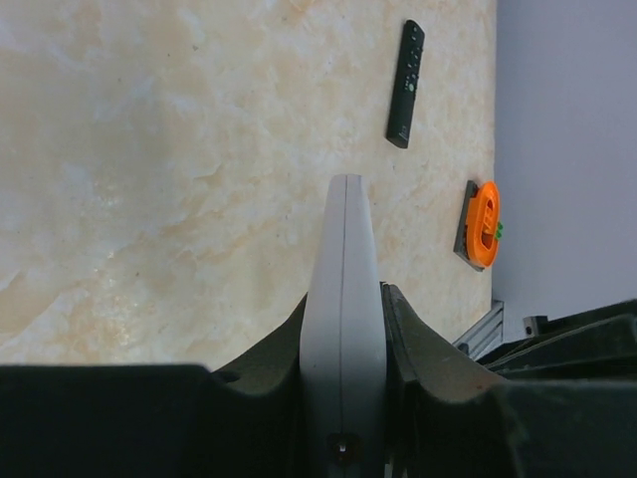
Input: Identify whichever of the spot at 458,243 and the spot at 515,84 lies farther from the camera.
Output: The spot at 515,84.
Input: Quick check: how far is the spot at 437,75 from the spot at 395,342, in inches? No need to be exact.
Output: 23 inches.
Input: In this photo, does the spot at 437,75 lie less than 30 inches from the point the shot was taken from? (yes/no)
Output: Yes.
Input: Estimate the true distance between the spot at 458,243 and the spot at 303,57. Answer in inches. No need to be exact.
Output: 17 inches.
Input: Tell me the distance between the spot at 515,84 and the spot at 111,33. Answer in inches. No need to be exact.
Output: 30 inches.
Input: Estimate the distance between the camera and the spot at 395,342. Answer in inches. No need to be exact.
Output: 4 inches.
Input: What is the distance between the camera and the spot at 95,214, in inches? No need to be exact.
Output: 11 inches.
